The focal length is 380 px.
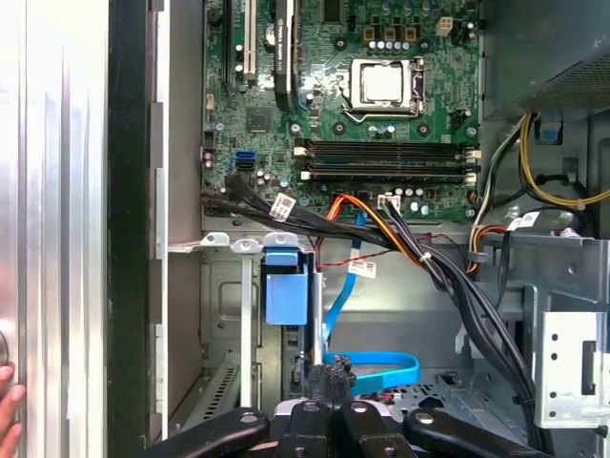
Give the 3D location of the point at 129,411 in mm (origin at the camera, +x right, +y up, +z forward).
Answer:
(-84, -85, 179)

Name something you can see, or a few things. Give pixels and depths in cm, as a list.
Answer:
- green circuit board (362,123): 33.5 cm

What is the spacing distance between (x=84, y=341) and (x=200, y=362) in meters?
0.119

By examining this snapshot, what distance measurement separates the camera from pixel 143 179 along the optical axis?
17.8 cm

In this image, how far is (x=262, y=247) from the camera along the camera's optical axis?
19.6 cm

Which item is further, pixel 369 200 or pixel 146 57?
pixel 369 200

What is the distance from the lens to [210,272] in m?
0.349

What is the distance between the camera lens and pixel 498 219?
34.4 cm

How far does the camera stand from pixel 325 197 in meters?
0.332

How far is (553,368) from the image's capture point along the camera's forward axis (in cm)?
19.3

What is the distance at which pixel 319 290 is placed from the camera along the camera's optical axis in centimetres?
20.7

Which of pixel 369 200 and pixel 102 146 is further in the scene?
pixel 102 146

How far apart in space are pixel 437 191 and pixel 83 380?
0.374m

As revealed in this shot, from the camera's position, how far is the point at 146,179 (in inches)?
7.02

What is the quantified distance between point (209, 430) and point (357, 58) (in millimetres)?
319

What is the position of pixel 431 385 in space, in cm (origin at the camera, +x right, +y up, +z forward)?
(11.6, -13.7, 34.2)

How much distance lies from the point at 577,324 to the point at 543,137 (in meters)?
0.221

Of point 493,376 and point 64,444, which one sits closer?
point 493,376
